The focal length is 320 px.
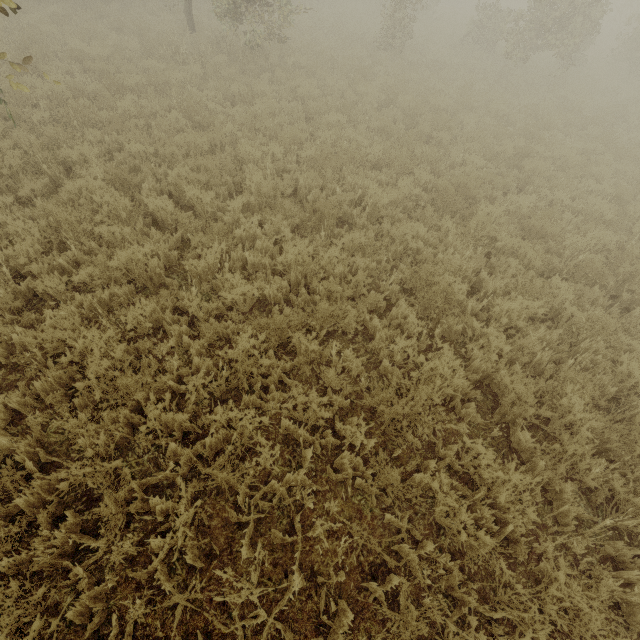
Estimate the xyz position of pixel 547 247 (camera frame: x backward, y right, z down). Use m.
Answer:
(-6.41, 4.56, -1.45)

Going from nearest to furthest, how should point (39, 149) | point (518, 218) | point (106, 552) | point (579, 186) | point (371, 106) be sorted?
point (106, 552) → point (39, 149) → point (518, 218) → point (579, 186) → point (371, 106)

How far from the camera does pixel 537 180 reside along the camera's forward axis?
7.86 meters

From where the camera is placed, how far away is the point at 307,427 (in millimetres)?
3646

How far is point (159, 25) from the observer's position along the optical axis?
1239cm

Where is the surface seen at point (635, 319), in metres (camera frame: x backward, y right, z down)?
(-5.22, 5.15, -0.01)

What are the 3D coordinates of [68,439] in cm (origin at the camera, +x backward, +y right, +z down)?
(-345, -271, 129)

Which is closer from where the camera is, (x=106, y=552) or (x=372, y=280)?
(x=106, y=552)

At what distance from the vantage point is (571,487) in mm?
3469

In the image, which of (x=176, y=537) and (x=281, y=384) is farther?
(x=281, y=384)

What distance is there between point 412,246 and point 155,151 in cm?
617

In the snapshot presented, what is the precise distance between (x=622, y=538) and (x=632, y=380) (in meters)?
1.91

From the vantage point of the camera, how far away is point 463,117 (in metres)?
10.4

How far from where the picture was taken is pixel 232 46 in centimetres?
1138

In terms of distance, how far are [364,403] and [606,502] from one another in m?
2.93

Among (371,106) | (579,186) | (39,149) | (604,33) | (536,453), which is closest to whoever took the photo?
(536,453)

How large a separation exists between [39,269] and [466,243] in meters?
6.91

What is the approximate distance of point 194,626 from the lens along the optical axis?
2.67 metres

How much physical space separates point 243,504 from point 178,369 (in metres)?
1.83

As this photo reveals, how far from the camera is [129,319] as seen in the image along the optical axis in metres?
4.04

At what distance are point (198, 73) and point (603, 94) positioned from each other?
16.7 meters

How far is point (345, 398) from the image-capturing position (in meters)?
4.11

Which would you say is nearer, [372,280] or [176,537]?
[176,537]
